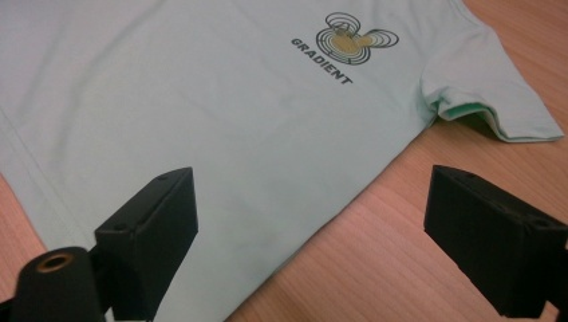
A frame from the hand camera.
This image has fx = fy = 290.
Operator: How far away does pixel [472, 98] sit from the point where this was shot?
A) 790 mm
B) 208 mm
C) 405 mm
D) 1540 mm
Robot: B
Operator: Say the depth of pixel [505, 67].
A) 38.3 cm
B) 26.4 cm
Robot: B
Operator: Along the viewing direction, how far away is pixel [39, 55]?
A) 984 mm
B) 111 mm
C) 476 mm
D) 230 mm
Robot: D
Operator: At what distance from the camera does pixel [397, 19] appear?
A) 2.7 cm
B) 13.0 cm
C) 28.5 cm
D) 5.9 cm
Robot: C
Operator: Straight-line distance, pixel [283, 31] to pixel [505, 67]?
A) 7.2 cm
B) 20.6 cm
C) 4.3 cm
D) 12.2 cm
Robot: B
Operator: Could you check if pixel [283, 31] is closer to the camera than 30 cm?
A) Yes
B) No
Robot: A
